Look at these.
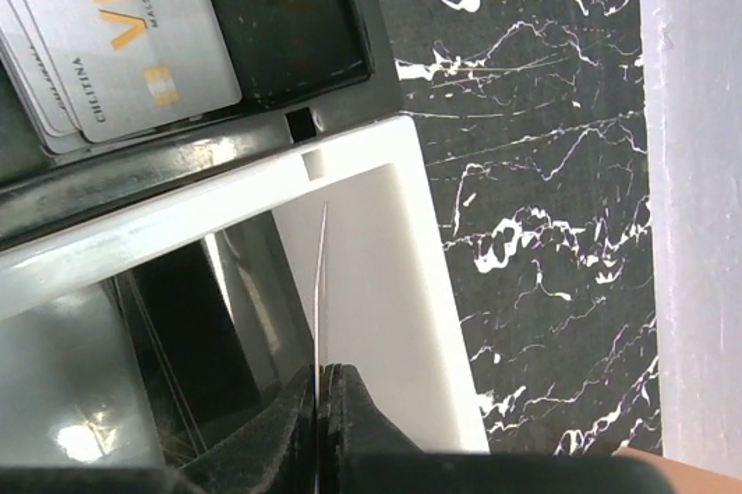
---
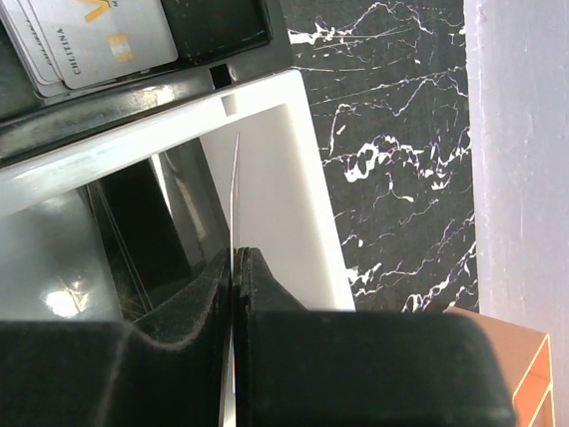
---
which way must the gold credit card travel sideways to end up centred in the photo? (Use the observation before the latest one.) right
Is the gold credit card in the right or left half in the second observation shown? left
